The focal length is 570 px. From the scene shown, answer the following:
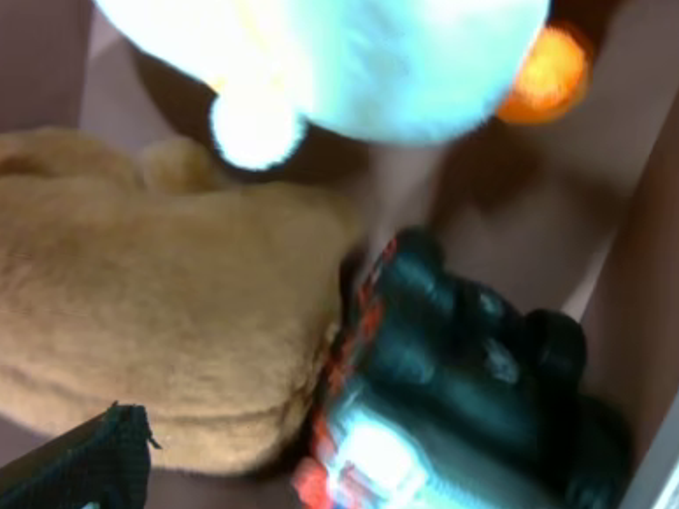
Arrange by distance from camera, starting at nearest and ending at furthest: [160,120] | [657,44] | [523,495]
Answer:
[523,495] < [657,44] < [160,120]

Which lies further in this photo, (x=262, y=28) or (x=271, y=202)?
(x=271, y=202)

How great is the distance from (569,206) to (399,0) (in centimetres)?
9.9

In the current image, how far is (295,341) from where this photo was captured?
0.135m

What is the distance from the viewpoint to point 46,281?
0.413 feet

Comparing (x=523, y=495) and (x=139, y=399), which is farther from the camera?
(x=139, y=399)

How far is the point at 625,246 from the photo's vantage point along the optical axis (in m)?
0.159

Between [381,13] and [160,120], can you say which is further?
[160,120]

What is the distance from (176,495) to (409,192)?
0.110 m

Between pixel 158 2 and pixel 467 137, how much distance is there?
9.6 centimetres

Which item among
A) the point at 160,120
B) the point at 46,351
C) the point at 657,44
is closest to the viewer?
the point at 46,351

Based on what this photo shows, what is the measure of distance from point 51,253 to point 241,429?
5.6 centimetres

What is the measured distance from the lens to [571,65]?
0.132 meters

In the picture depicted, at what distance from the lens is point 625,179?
6.64 inches

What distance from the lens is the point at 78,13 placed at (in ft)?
0.633

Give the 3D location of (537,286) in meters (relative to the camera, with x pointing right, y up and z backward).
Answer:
(0.068, -0.011, -0.188)

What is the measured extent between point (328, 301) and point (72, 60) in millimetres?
124

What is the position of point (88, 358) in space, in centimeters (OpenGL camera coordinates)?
(-5.1, -2.1, -12.7)

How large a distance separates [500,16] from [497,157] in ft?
0.235

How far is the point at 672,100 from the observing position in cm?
15.8

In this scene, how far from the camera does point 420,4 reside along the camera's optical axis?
0.108 meters

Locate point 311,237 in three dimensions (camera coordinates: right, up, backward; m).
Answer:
(-0.006, 0.004, -0.143)

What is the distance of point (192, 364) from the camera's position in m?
0.127
